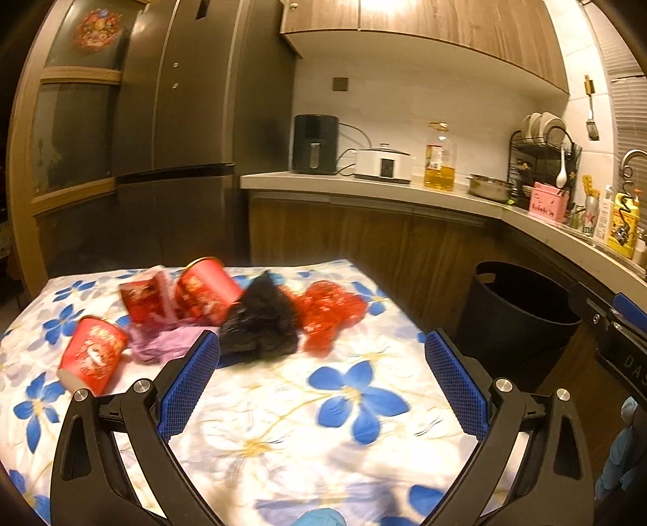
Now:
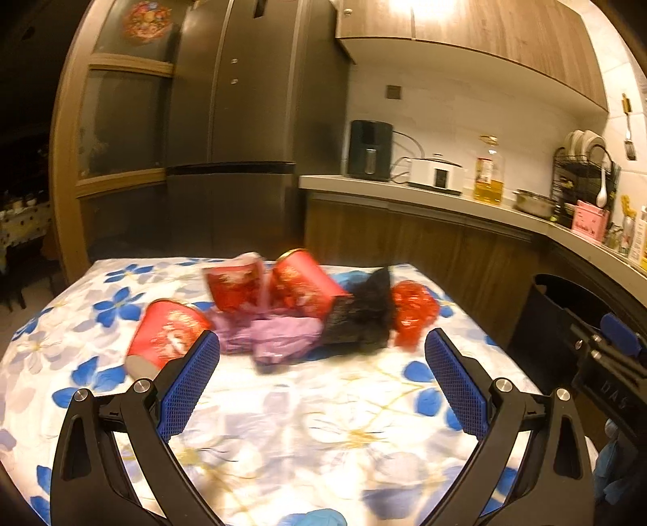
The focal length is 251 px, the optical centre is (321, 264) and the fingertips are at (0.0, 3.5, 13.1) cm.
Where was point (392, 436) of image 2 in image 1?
[288, 447]
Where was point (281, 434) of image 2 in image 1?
[181, 440]
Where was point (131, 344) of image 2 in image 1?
[62, 359]
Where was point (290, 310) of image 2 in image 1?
[197, 319]
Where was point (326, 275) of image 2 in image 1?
[233, 281]
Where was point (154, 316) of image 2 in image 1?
[80, 332]
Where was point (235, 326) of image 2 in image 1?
[147, 338]
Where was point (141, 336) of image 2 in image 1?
[69, 352]
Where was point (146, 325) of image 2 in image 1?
[74, 341]
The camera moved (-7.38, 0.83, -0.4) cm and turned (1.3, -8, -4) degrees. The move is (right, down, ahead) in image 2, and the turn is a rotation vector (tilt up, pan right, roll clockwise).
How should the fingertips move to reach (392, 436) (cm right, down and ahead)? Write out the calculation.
Same point in image 1: (288, 447)
Lens distortion: too large to triangulate
Depth by eye ≈ 16.6 cm
Right of the camera ≈ 5.9 cm
Down from the camera ≈ 14.2 cm
From the fingertips = (right, down, depth) − fingertips = (5.9, 14.2, 16.6) − (0.0, 3.5, 13.1) = (5.9, 10.7, 3.5) cm
Between the fingers? no
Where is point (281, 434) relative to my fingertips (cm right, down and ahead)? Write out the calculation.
Same point in image 1: (181, 440)
Lens distortion: too large to triangulate
Depth by eye ≈ 16.3 cm
Right of the camera ≈ -3.2 cm
Down from the camera ≈ 13.4 cm
From the fingertips = (right, down, depth) − fingertips = (-3.2, 13.4, 16.3) − (0.0, 3.5, 13.1) = (-3.2, 9.9, 3.2) cm
Between the fingers? no
